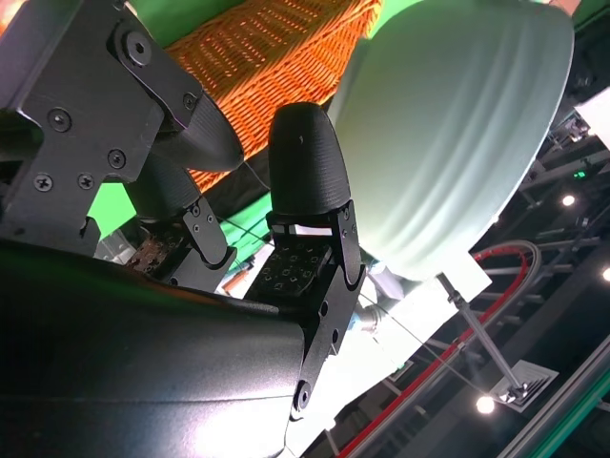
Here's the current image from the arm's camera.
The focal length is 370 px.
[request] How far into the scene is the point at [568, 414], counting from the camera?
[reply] 247.0 cm
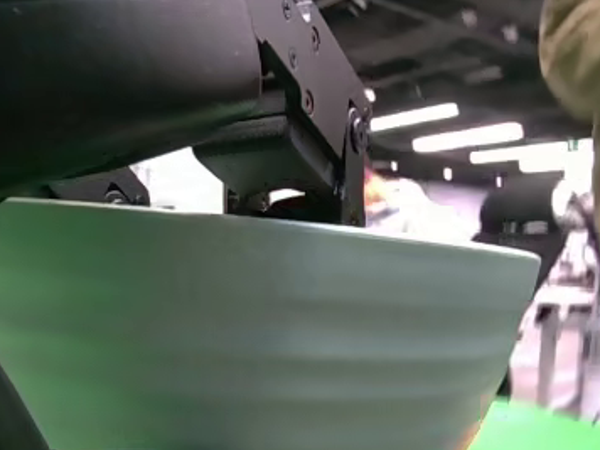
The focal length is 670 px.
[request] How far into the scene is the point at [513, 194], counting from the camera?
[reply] 227.1 cm
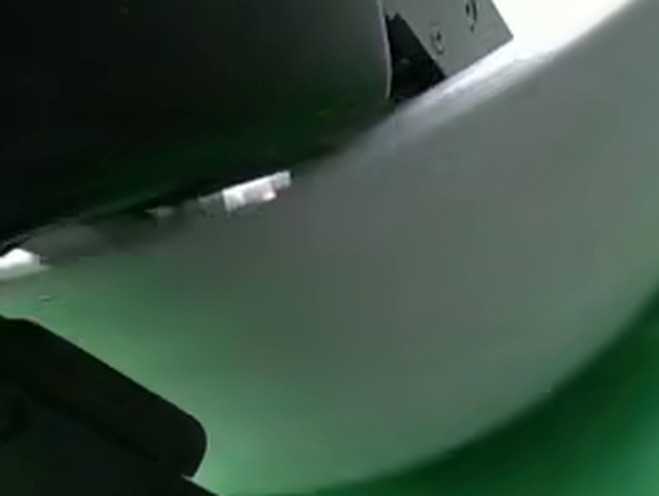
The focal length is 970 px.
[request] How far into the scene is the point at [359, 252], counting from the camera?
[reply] 12.4 cm
